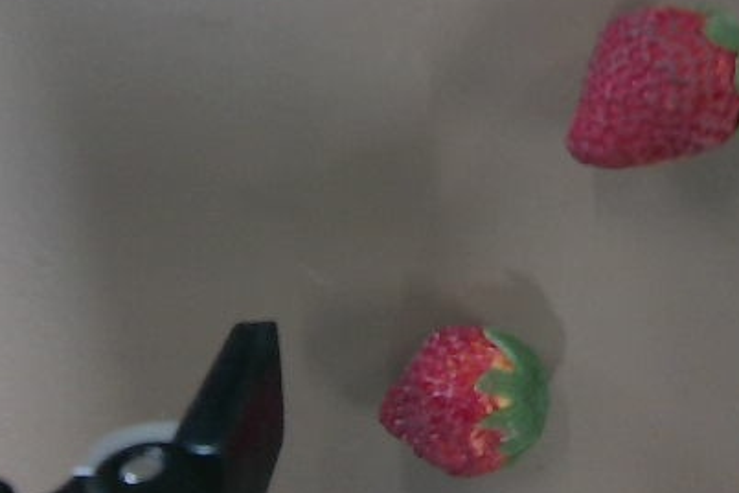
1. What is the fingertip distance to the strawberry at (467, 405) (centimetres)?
2.6 cm
